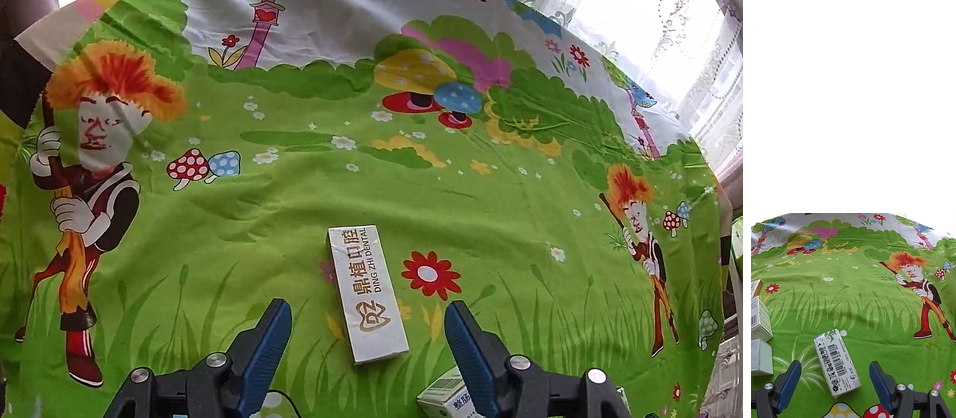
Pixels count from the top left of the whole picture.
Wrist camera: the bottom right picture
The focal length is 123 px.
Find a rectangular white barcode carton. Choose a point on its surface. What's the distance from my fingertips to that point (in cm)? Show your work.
Where the fingertips would meet: pixel (836, 363), depth ≈ 12.9 cm
Rectangular white barcode carton: pixel (837, 363), depth ≈ 12.8 cm
Ahead = object depth − fingertip depth = 12.8 − 12.9 = -0.1 cm
Right of the fingertips ≈ 0.0 cm
Down from the fingertips ≈ -0.1 cm
Total distance = √(ahead² + right² + down²) = √((-0.1)² + 0.0² + (-0.1)²) = 0.1 cm
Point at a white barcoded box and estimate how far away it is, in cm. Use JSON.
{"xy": [755, 319], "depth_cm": 14.5}
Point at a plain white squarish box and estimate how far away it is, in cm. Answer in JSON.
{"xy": [755, 358], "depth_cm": 12.5}
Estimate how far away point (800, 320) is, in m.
0.187
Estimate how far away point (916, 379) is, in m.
0.132
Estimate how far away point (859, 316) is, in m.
0.184
